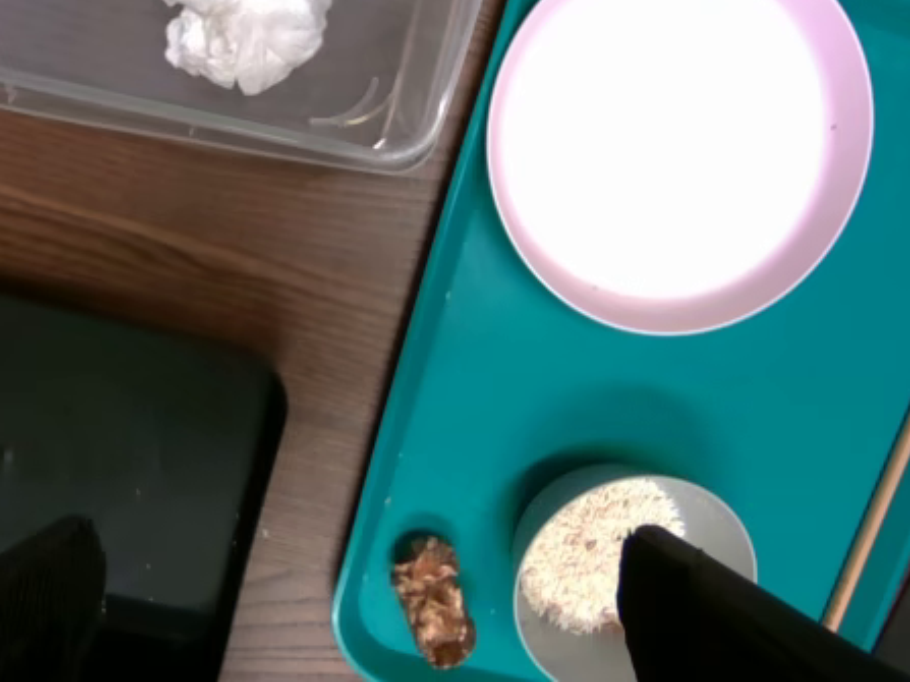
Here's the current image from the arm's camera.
Query: What forward advance puts the fingertips level with the teal tray seen at (754, 408)? No need to be exact. Spell it out.
Result: Nine inches.
Query: How big is the sideways gap from the hand to the teal tray seen at (754, 408), and which way? No need to be exact. Spell it out.
Result: Eight inches right.
